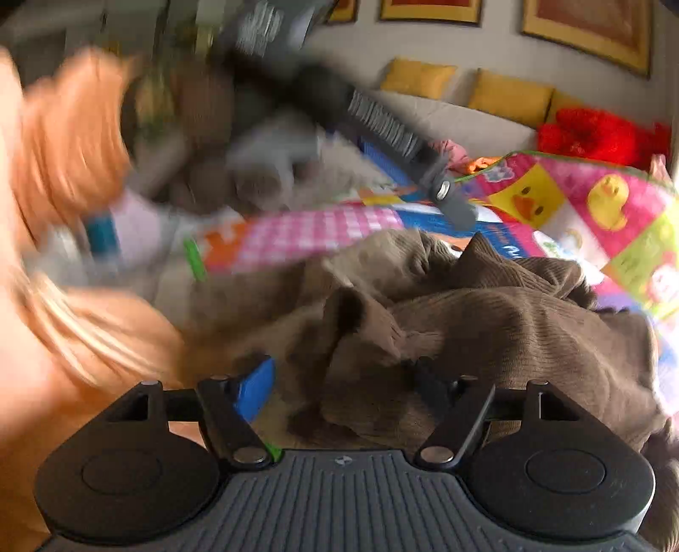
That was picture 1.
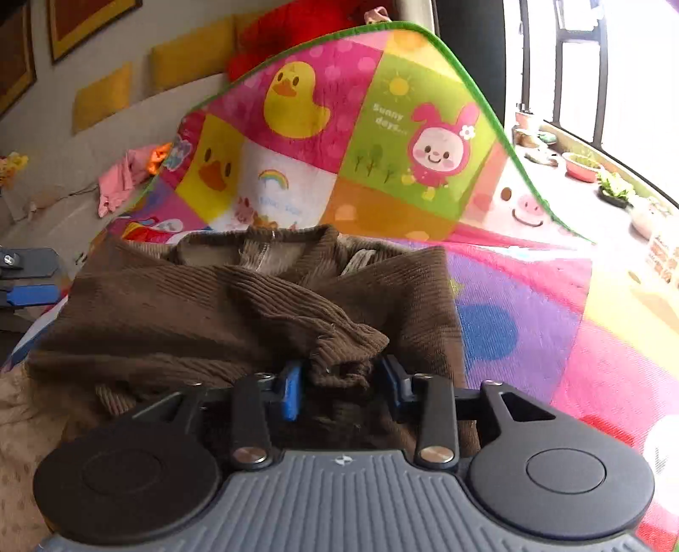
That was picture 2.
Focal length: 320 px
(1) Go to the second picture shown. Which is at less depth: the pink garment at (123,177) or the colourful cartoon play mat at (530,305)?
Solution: The colourful cartoon play mat is nearer the lens.
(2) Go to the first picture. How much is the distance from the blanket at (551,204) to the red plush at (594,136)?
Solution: Straight line: 51.2 cm.
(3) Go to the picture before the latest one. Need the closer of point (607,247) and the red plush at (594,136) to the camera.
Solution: Point (607,247) is the nearer one.
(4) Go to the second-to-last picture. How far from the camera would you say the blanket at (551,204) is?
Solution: 62.5 cm or so.
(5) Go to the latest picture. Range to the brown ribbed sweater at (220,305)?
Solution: 15.1 cm.
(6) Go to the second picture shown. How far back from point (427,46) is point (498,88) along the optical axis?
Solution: Just about 46.4 cm.
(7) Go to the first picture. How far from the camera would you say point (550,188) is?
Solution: Estimated at 63.8 cm.
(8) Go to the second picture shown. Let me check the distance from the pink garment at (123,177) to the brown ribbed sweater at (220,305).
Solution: roughly 88.1 cm
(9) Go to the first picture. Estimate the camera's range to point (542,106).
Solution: It's 103.6 cm away.
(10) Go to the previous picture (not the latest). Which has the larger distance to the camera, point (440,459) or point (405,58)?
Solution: The farther one is point (405,58).
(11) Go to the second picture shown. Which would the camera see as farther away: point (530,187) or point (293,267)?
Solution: Point (530,187) is the more distant one.
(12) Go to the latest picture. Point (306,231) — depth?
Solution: Its depth is about 25.3 cm.
